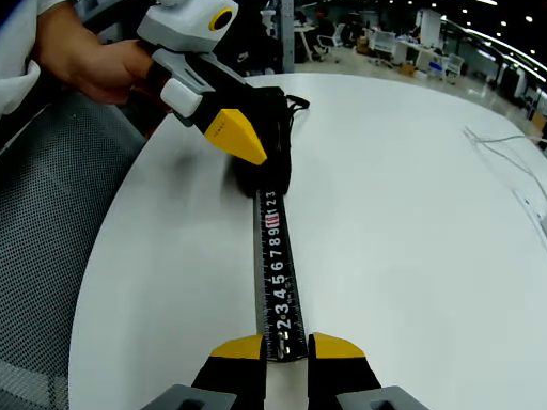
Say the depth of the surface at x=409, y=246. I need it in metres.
0.159 m
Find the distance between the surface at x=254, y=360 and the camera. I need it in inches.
2.9 in
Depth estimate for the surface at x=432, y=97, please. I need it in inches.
16.9 in
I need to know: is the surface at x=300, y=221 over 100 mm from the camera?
yes
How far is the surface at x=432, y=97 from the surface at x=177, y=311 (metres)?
0.660 m
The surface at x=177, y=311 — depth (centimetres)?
14.1 cm
